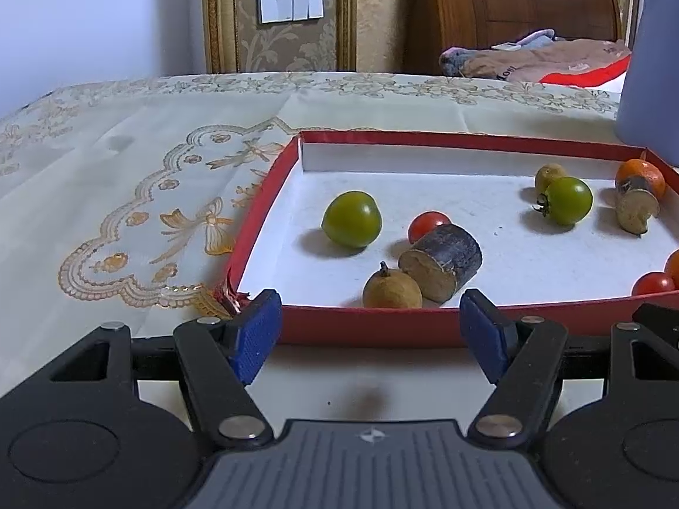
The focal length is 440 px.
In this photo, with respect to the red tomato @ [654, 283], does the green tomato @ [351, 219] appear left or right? left
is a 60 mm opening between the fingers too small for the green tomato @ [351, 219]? no
